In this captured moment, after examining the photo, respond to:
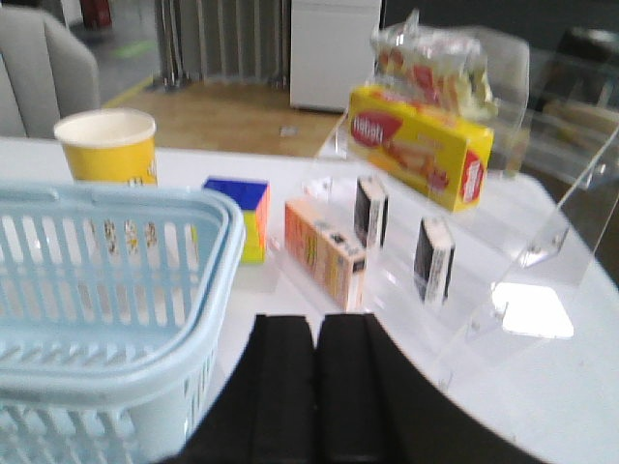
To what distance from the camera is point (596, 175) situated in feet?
1.35

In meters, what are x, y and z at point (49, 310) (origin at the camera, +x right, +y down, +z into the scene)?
(-0.272, 0.095, 0.509)

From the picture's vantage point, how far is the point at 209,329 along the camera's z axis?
0.30 meters

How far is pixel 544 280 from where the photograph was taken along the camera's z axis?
2.153ft

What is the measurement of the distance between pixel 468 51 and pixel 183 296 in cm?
38.0

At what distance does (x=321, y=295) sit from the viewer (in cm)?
60.1

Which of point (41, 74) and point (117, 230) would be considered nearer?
point (117, 230)

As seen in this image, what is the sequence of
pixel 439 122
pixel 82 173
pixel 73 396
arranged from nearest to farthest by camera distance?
pixel 73 396 < pixel 439 122 < pixel 82 173

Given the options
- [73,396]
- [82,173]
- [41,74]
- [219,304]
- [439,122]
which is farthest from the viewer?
[41,74]

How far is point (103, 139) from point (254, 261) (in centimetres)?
25.2

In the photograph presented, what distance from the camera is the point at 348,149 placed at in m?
0.63

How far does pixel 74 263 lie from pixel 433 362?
1.273ft

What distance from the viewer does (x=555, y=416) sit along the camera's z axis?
469 mm

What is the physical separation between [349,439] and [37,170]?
946 millimetres

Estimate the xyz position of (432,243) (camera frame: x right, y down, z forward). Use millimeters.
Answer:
(119, 21, 451)

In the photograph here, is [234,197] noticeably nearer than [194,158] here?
Yes

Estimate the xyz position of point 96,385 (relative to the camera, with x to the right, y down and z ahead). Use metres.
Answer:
(-0.111, 0.087, 0.255)

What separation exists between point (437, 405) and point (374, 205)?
0.45m

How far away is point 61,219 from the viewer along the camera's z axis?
1.476 ft

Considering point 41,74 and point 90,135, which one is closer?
point 90,135

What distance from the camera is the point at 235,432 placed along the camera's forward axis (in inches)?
2.92

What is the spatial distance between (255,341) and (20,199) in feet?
1.42

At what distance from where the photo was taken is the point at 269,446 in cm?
7.2
